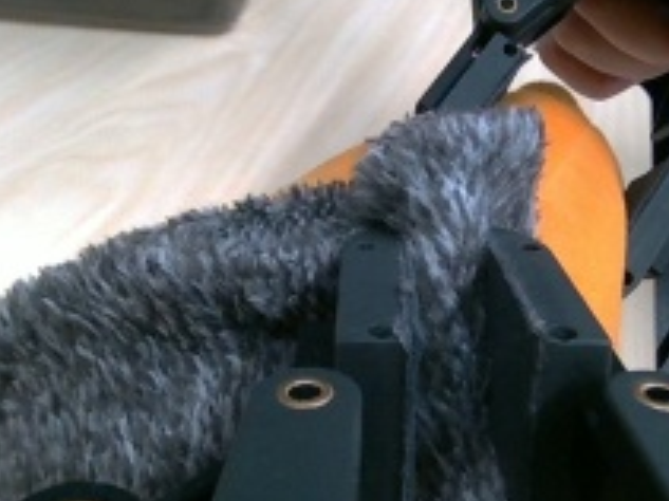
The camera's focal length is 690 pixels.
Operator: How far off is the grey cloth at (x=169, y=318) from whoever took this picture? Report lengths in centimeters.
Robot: Roughly 10.1 cm from the viewpoint.
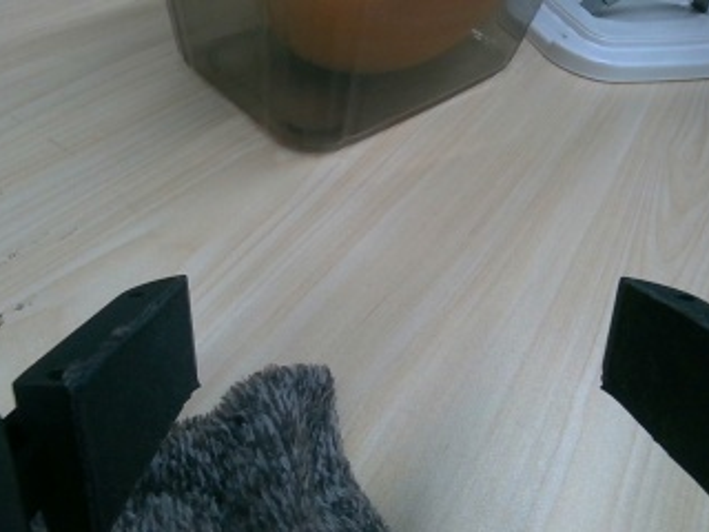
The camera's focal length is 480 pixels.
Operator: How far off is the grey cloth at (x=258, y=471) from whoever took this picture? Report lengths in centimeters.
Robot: Roughly 11.9 cm from the viewpoint.
